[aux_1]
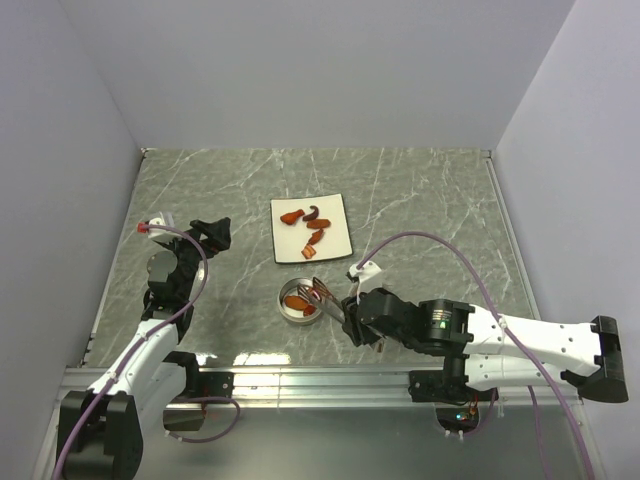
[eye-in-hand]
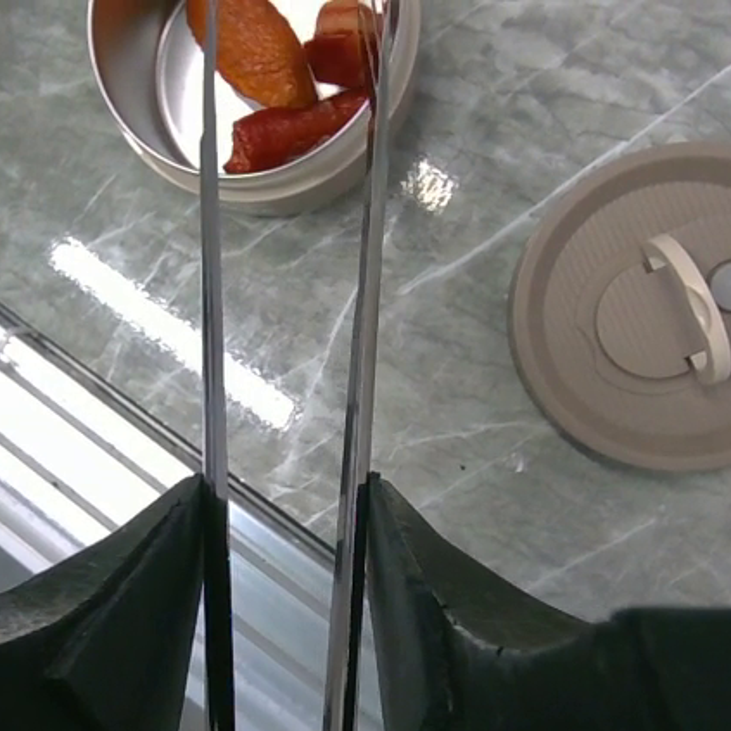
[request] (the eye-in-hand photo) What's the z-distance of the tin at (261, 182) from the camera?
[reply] 9.3 inches
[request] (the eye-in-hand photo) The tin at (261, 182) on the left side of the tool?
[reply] yes
